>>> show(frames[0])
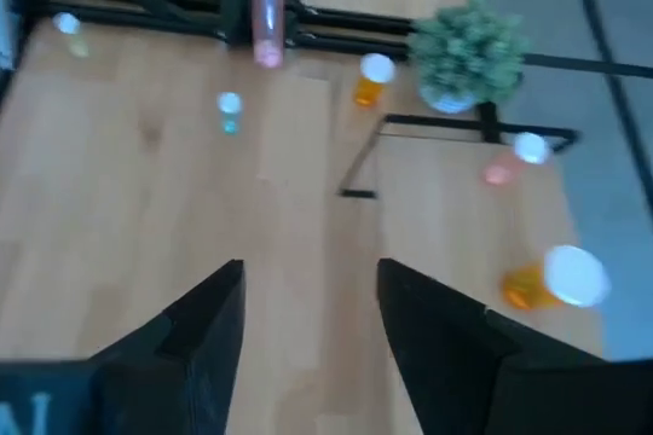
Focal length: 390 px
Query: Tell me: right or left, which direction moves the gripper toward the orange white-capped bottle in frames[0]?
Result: Right
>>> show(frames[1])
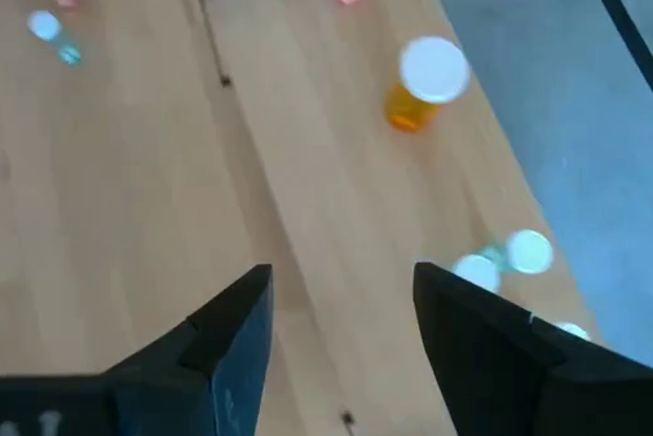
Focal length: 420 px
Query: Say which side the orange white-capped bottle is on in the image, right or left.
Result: Right
